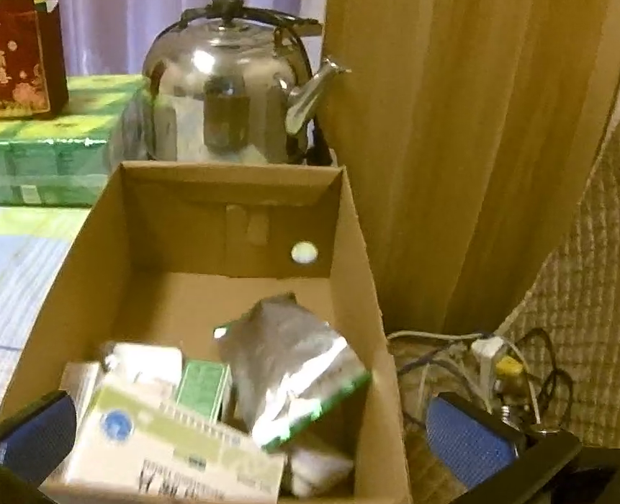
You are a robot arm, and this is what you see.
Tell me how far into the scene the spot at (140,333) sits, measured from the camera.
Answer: 48cm
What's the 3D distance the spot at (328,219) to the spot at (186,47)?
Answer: 31cm
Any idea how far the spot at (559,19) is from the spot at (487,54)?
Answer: 14cm
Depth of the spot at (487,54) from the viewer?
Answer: 75cm
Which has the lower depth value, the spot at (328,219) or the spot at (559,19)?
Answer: the spot at (328,219)
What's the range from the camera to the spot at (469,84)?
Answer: 78cm
